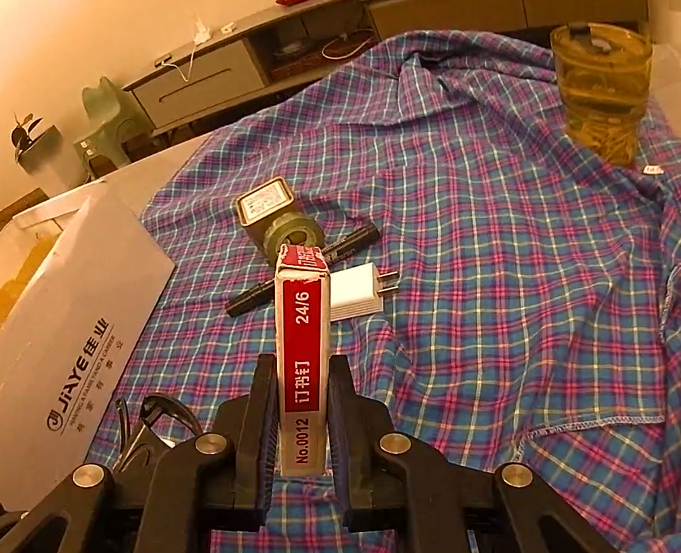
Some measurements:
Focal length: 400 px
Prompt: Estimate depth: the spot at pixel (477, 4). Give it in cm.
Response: 110.4cm

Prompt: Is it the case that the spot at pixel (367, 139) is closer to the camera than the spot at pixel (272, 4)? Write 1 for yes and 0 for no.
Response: 1

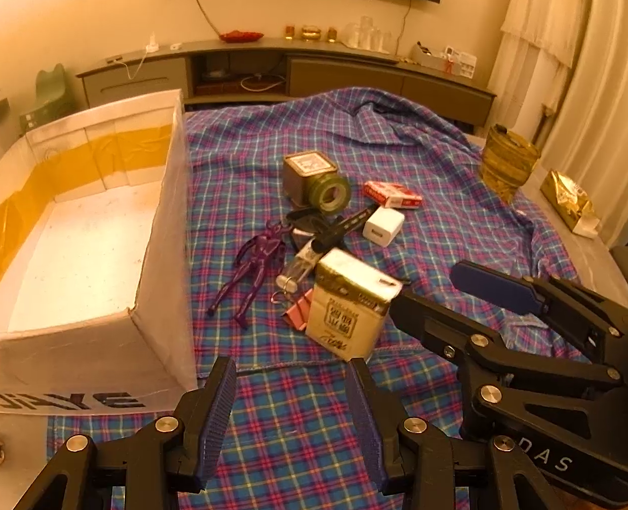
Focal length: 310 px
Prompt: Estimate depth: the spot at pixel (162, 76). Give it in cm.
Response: 121.1cm

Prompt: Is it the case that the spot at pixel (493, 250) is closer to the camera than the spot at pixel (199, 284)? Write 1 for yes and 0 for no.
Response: 0

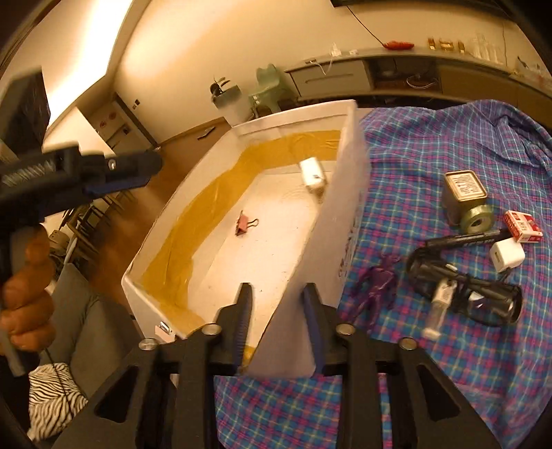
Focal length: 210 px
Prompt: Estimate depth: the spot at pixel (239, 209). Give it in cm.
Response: 36.5cm

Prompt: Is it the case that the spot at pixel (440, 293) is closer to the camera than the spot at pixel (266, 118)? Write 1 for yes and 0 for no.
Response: 1

